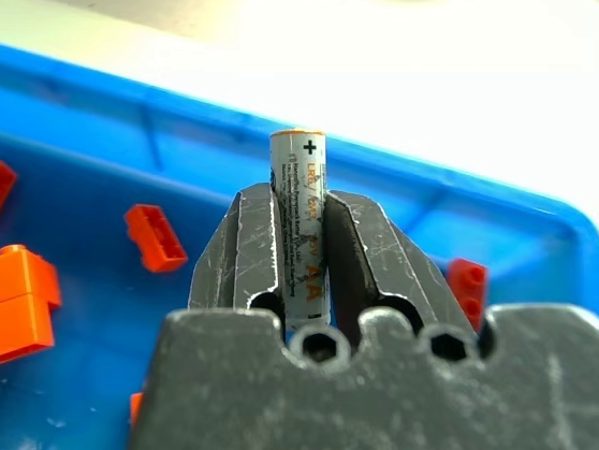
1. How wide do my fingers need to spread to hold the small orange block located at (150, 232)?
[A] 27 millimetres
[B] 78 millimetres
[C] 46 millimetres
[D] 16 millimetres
[D] 16 millimetres
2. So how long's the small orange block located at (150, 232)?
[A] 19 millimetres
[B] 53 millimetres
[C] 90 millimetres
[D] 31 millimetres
[D] 31 millimetres
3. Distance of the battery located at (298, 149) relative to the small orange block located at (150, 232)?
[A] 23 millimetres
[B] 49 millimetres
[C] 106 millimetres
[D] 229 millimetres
[C] 106 millimetres
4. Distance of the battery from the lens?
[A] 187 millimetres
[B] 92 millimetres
[B] 92 millimetres
